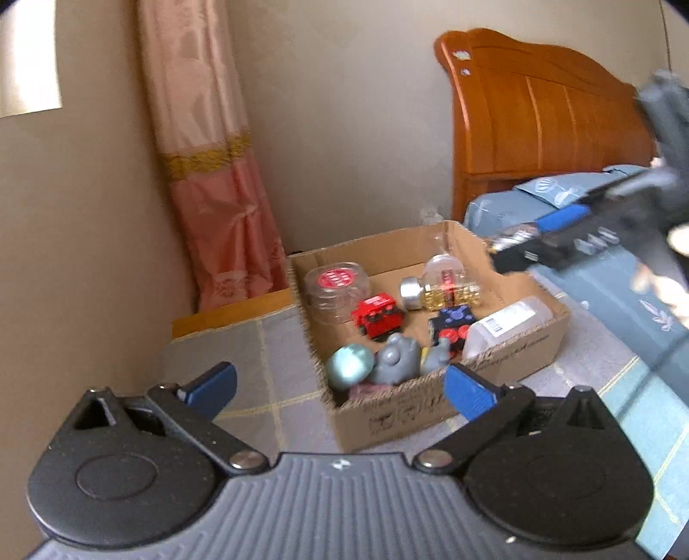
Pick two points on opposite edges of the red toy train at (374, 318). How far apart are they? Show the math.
Actual size: about 4.7 cm
Edge pixels: (359, 328), (397, 306)
Apparent size = sqrt((397 - 359)^2 + (328 - 306)^2) = 44 px
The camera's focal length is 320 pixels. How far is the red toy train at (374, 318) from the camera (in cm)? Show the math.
Distance from the camera = focal length * actual size / apparent size = 320 * 4.7 / 44 = 34.2 cm
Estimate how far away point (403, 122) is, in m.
1.022
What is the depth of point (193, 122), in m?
0.554
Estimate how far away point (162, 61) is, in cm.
45.8
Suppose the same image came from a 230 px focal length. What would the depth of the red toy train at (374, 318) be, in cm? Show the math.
Distance from the camera = focal length * actual size / apparent size = 230 * 4.7 / 44 = 24.6 cm
